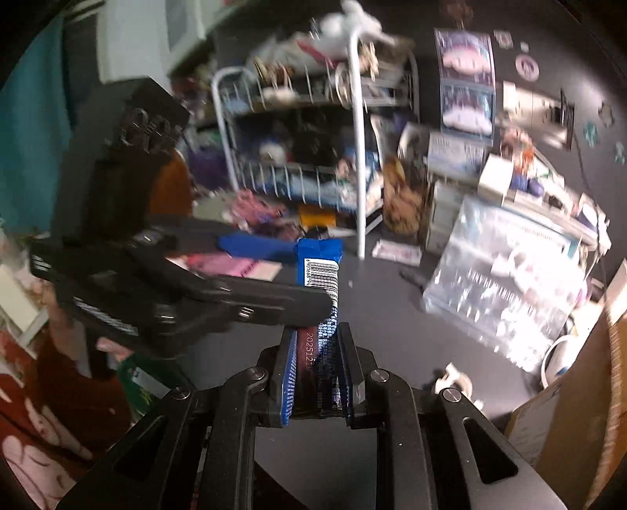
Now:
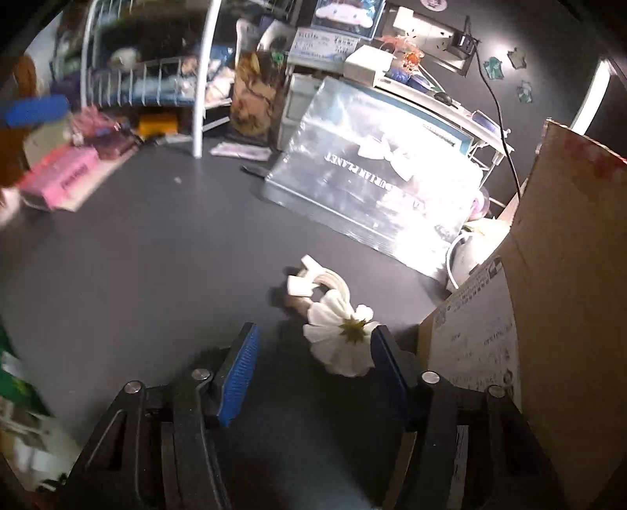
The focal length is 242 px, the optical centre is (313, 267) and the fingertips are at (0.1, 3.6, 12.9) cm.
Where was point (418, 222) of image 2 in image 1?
[529, 326]
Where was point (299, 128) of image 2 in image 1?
[447, 248]
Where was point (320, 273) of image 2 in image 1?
[456, 377]
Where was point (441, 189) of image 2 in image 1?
[550, 297]
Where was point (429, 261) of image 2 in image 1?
[532, 360]
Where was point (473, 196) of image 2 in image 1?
[578, 288]
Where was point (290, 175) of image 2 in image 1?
[441, 290]
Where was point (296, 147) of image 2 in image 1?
[445, 265]
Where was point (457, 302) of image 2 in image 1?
[534, 404]
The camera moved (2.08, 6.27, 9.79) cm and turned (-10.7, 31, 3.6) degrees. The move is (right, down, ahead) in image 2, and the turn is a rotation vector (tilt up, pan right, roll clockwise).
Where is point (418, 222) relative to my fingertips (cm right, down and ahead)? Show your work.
Match in image 1: (529, 326)
Lens distortion: too large to triangulate
Depth: about 24.9 cm
Right of the camera: about 11.8 cm
Down from the camera: about -5.1 cm
Offset = (right, down, depth) - fingertips = (11.8, -5.1, 24.9) - (0.1, 3.6, 12.9) = (11.7, -8.7, 12.0) cm
Between the fingers? no
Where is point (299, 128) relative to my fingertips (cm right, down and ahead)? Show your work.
Match in image 1: (447, 248)
Lens distortion: too large to triangulate
Depth: about 24.1 cm
Right of the camera: about -1.6 cm
Down from the camera: about -15.7 cm
Offset = (right, down, depth) - fingertips = (-1.6, -15.7, 24.1) - (0.1, 3.6, 12.9) = (-1.7, -19.3, 11.2) cm
Between the fingers? no
